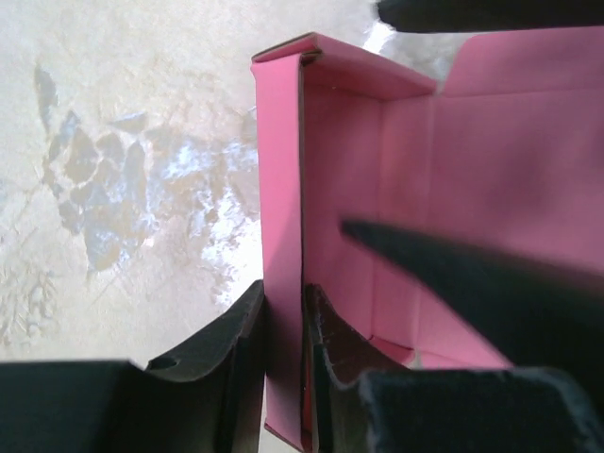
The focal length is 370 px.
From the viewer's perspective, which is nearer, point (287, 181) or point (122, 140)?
point (287, 181)

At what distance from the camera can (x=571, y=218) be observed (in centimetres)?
14.1

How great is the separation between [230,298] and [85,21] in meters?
0.16

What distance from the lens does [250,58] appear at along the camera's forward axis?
17.4cm

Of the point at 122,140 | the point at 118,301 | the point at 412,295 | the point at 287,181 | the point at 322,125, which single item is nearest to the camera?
the point at 287,181

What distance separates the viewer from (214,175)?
7.50 inches

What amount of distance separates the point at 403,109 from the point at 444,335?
10.6 cm

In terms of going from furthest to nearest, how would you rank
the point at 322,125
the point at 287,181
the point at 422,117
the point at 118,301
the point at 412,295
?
the point at 118,301
the point at 412,295
the point at 422,117
the point at 322,125
the point at 287,181

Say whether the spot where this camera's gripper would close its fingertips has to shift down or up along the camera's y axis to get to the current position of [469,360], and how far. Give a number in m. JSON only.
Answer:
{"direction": "down", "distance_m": 0.037}

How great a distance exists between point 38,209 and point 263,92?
0.631 feet

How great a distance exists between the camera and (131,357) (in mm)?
228

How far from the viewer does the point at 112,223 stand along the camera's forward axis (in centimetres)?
20.9

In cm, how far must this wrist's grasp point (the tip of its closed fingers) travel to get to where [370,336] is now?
6.0

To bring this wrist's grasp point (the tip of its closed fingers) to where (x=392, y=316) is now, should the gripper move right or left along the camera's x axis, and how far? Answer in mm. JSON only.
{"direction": "right", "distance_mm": 50}

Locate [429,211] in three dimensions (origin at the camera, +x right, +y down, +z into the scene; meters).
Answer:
(0.054, -0.008, 0.163)

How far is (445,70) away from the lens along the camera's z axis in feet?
0.52

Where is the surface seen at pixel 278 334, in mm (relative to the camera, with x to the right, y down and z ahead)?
(-10, 34, 120)

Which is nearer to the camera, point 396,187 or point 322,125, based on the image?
point 322,125

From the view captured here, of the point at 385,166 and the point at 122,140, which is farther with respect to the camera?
the point at 122,140

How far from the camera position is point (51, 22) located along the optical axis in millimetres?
190

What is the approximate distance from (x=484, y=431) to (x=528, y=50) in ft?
0.51

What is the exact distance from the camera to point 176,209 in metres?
0.20

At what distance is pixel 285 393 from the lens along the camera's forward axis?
12.4 cm

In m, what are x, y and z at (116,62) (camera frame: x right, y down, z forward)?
(-0.099, -0.086, 0.188)

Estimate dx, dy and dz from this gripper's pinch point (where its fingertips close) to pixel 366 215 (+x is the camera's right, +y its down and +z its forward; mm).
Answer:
(34, -30, 14)

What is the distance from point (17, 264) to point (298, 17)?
0.739 ft

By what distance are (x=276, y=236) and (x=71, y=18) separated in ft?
0.57
